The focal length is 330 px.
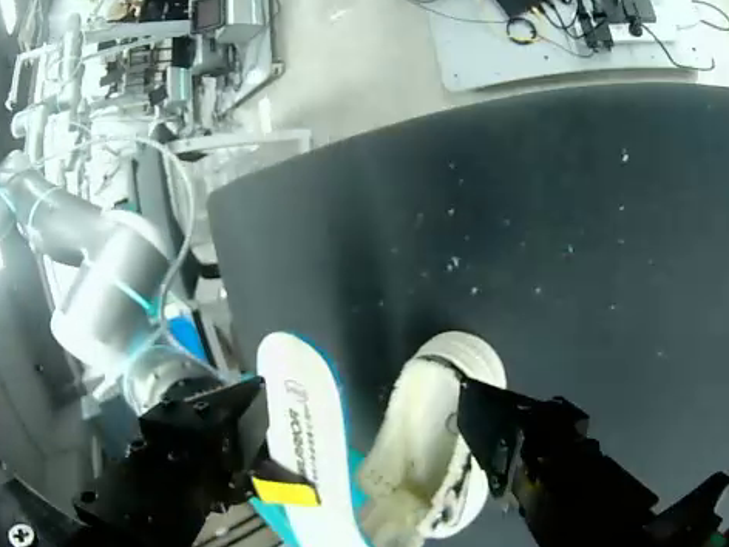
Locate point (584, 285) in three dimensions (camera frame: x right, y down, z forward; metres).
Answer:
(0.133, 0.007, 0.165)

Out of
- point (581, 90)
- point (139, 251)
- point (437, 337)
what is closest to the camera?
point (581, 90)

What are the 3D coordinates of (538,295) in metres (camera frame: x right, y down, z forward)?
(0.113, 0.015, 0.191)

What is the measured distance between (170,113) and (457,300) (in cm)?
361.1

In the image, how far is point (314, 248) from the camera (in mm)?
358

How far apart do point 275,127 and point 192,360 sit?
1.65 meters

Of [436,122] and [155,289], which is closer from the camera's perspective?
[436,122]

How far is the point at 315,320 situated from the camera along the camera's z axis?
1.329 feet

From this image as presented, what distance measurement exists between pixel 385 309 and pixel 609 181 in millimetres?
219

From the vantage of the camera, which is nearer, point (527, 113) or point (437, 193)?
point (527, 113)

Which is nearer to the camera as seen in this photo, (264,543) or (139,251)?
(139,251)

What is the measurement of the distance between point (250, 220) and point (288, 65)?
1409 mm

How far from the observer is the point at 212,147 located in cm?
115.1

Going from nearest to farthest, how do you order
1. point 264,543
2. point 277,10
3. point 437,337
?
point 437,337, point 277,10, point 264,543

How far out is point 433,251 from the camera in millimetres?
244

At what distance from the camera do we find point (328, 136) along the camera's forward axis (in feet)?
4.48

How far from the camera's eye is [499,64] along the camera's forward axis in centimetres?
68.2

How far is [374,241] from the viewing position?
287 mm

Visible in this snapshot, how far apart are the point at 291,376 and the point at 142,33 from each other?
2.16 m

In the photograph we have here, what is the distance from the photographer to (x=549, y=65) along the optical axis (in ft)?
1.93

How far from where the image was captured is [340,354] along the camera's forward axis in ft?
1.27

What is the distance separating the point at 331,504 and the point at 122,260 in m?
0.30

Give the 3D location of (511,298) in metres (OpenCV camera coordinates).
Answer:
(0.100, 0.017, 0.206)
